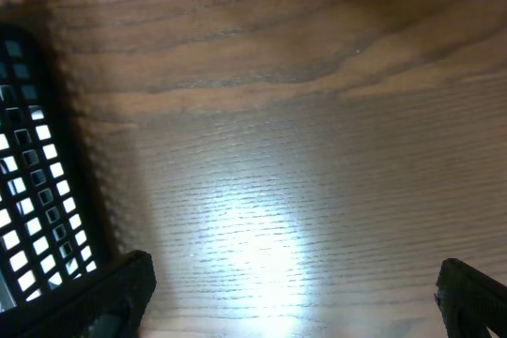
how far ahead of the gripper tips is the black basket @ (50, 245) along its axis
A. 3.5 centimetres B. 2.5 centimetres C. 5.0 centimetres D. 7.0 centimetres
D
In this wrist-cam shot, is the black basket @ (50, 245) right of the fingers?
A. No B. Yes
A
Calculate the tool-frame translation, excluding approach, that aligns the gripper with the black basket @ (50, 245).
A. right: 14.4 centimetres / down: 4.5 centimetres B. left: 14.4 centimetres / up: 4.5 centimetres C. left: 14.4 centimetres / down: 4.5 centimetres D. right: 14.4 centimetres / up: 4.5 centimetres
C
